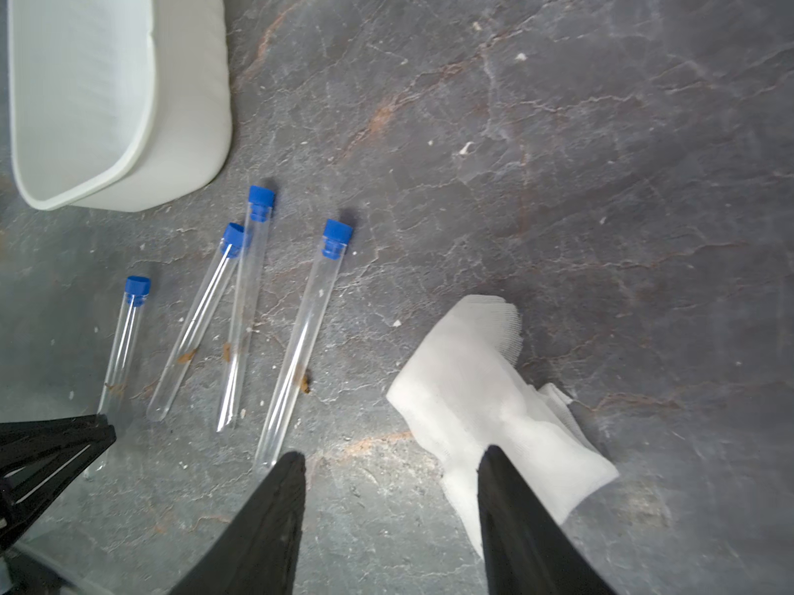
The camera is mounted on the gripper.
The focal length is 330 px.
(1) How far are the gripper fingertips from the test tube at (x=218, y=275)?
A: 0.206 metres B: 0.134 metres C: 0.316 metres D: 0.087 metres
Solution: A
(2) Fingertips: closer than 0.04 metres to the white gauze cloth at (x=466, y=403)?
A: Yes B: No
Solution: B
